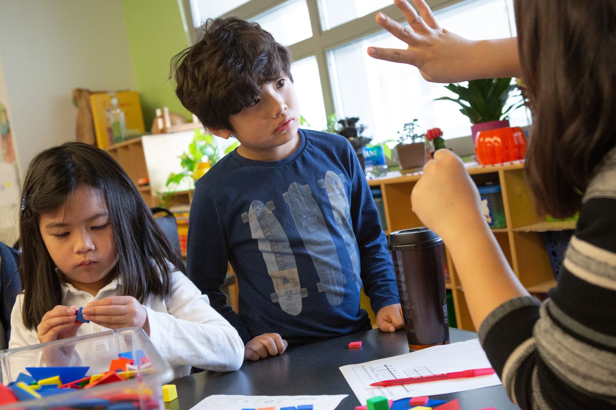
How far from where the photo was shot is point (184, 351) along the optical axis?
1.02 m

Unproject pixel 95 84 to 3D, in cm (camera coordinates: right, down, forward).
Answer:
(-205, -116, 535)

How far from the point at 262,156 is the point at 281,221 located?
175mm

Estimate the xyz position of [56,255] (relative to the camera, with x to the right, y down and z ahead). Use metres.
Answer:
(-0.51, 0.10, 1.12)

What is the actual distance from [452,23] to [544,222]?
1.29 meters

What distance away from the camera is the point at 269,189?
1.32 m

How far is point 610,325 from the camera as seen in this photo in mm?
474

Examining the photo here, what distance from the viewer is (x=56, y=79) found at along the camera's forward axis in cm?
521

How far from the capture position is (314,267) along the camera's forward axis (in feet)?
4.22

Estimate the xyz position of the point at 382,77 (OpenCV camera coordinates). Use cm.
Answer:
(45, -77, 335)

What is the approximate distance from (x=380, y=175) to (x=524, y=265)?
88 cm

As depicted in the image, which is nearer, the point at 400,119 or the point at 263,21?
the point at 400,119

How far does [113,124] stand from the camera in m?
4.85

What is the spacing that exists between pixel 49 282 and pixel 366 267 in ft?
2.41

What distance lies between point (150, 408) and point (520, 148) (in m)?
1.92

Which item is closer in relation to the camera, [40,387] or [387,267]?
[40,387]

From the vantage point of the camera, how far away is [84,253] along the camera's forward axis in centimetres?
110

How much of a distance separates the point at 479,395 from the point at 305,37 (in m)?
3.37

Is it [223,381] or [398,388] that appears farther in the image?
[223,381]

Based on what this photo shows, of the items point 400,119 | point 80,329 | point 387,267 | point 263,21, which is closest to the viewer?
point 80,329

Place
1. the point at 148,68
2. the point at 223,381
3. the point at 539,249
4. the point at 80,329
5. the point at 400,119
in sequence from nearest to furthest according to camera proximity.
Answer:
the point at 223,381 → the point at 80,329 → the point at 539,249 → the point at 400,119 → the point at 148,68

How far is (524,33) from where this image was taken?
0.57 meters

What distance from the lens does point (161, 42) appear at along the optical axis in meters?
4.89
